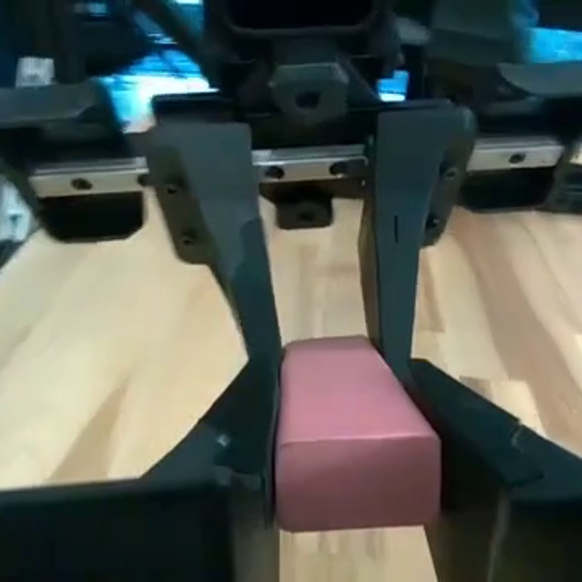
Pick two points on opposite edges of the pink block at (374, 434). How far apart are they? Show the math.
Actual size ~ 2.3 cm
Opposite edges: (278, 434), (435, 434)
Apparent size = 435 - 278 = 157 px
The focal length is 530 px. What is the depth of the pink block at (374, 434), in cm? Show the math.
Distance from the camera = focal length * actual size / apparent size = 530 * 2.3 / 157 = 7.8 cm
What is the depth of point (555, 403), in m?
0.31
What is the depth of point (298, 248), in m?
0.42
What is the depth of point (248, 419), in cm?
7.8
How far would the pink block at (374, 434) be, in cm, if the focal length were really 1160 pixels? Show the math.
Distance from the camera = focal length * actual size / apparent size = 1160 * 2.3 / 157 = 17.0 cm
